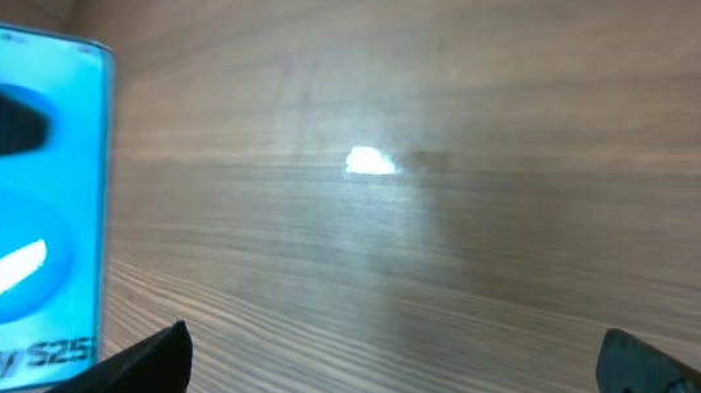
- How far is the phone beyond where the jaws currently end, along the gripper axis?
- ~9.8 cm
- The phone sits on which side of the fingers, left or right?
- left
